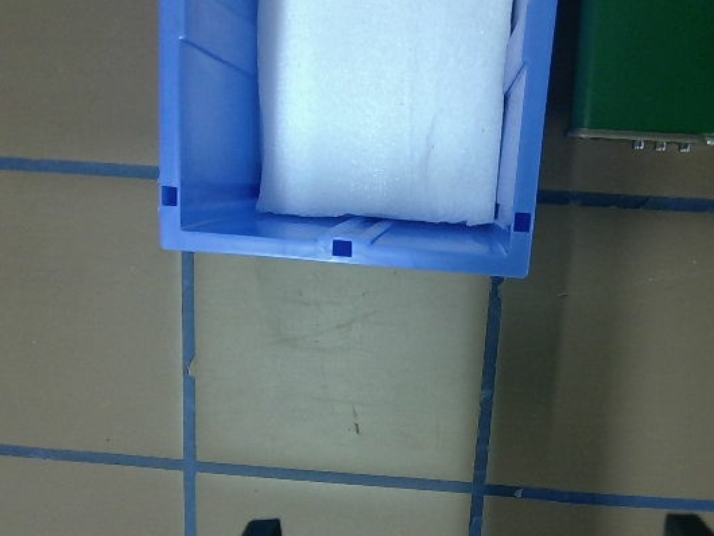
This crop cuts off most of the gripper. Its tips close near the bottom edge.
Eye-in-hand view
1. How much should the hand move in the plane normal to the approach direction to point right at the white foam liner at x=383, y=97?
3.9 cm left, 16.9 cm up
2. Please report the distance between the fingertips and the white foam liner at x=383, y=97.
about 33.0 cm
